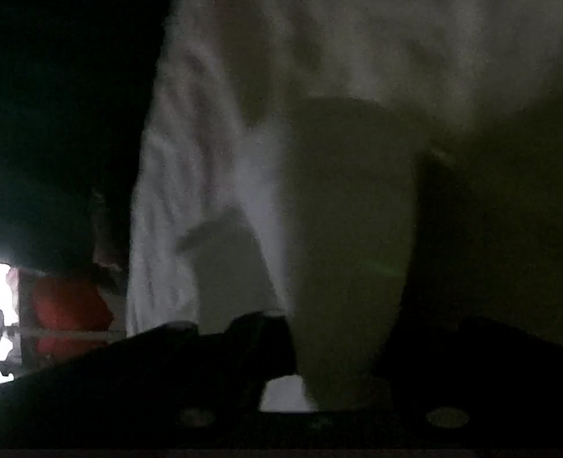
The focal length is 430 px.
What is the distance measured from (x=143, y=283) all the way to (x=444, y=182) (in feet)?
1.431

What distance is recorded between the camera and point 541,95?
0.123 m

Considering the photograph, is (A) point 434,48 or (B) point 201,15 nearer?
(A) point 434,48

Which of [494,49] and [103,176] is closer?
[494,49]

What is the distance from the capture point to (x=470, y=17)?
148 mm

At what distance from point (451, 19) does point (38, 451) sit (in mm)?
195

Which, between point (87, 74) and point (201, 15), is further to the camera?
point (87, 74)

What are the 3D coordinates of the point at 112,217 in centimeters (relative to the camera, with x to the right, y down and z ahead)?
(-48.4, -2.6, 117.0)

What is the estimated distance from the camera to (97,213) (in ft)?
4.020

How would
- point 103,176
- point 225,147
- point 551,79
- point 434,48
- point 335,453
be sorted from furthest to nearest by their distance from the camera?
point 103,176
point 225,147
point 434,48
point 551,79
point 335,453

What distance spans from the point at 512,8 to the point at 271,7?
0.677 ft

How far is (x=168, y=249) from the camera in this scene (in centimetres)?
44.3

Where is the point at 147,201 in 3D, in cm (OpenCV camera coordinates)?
(-16.6, -3.3, 51.6)

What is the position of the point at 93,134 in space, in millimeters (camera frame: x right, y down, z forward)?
(-635, -305, 1331)

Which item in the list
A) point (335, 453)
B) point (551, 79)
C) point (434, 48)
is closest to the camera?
point (335, 453)

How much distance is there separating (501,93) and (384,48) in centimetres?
7.7

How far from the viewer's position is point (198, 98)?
0.395 metres

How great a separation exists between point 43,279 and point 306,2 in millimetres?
1262

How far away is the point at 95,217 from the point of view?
1251 millimetres

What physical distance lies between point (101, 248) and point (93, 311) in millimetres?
200

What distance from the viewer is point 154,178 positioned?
1.630 ft

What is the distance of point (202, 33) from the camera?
15.61 inches

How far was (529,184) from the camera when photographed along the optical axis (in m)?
0.131
